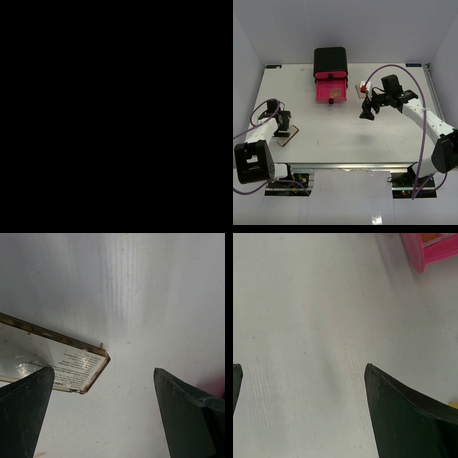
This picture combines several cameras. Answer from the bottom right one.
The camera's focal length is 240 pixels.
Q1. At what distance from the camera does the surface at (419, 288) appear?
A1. 33.6 cm

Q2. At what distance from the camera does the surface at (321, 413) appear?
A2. 31.2 cm

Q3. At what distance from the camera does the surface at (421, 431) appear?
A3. 7.9 cm

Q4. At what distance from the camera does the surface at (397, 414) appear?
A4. 9.9 cm

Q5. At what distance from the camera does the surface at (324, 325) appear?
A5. 32.2 cm

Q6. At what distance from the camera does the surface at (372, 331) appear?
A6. 32.6 cm

